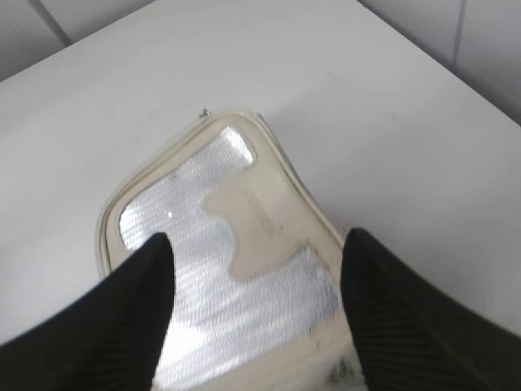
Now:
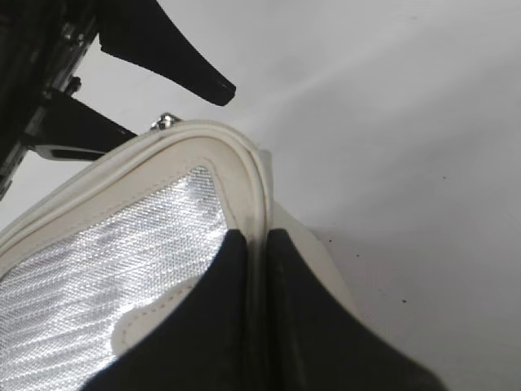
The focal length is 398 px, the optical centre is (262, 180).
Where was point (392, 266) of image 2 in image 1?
[339, 207]
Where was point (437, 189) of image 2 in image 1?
[359, 165]
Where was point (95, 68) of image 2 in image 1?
[115, 115]
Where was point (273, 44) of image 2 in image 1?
[251, 94]
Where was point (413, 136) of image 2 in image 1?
[343, 140]
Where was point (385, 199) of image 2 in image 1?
[331, 173]
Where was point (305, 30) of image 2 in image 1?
[272, 86]
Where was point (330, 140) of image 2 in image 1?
[296, 146]
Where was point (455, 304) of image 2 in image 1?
[373, 219]
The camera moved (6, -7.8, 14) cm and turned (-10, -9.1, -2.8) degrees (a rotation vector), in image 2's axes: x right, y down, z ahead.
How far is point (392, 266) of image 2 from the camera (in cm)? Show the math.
Same point in image 1: (339, 207)
Lens distortion: small
With the camera's turn undone = (339, 207) rotated by (10, 9.1, 2.8) degrees = (408, 142)
Shift in y = 142 - 266 = -124 px
Pixels from centre = 142 - 180 = -38 px
Depth = (focal length × move down - pixels from centre × move ahead) / shift = (398 × (-7.8) - (-38) × 14) / (-124) = (-3104.4 - (-532)) / (-124) = -2572.4 / (-124) = 20.7 cm
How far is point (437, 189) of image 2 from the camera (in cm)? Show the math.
Same point in image 1: (359, 165)
Lens distortion: small
With the camera's turn undone = (359, 165) rotated by (10, 9.1, 2.8) degrees = (435, 98)
Shift in y = 98 - 189 = -91 px
Pixels from centre = 98 - 180 = -82 px
Depth = (focal length × move down - pixels from centre × move ahead) / shift = (398 × (-7.8) - (-82) × 14) / (-91) = (-3104.4 - (-1148)) / (-91) = -1956.4 / (-91) = 21.5 cm
